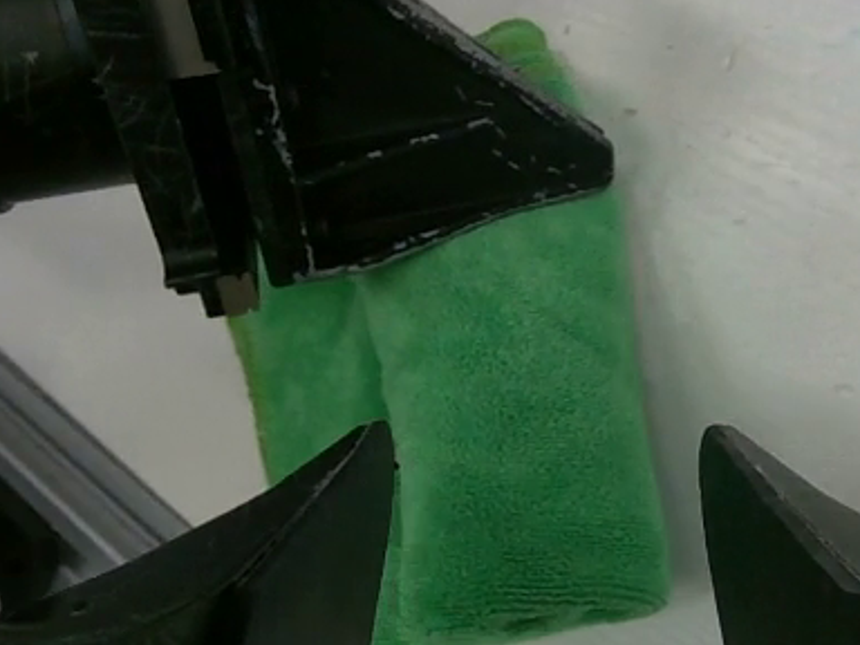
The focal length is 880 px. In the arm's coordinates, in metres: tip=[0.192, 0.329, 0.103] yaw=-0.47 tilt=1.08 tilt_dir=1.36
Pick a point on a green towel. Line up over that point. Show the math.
Green towel: at (513, 395)
Going straight down, the gripper lands at: (648, 451)
Offset right in the picture ≈ -0.025 m
Offset up in the picture ≈ 0.012 m
Picture right, in the arm's axes = (cos(yaw), sin(yaw)) = (cos(-0.47), sin(-0.47)) = (0.892, -0.453)
Picture up, in the arm's axes = (-sin(yaw), cos(yaw)) = (0.453, 0.892)
Move = offset right · picture right + offset up · picture up = -0.025 · (0.892, -0.453) + 0.012 · (0.453, 0.892) = (-0.017, 0.022) m
New position = tip + move = (0.192, 0.329) + (-0.017, 0.022) = (0.175, 0.351) m
Distance to move = √((-0.017)² + 0.022²) = 0.028 m
Lined up before the move (within 0.02 m)? 0.028 ≥ 0.02, so no
